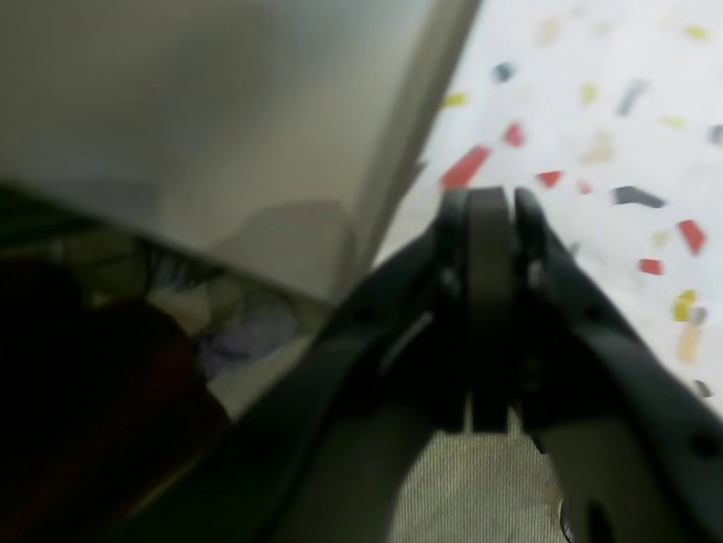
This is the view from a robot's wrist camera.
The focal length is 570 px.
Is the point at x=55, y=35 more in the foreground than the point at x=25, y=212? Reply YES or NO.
YES
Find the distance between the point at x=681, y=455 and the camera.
around 5.6 centimeters
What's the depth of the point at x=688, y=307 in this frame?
around 19.2 centimeters
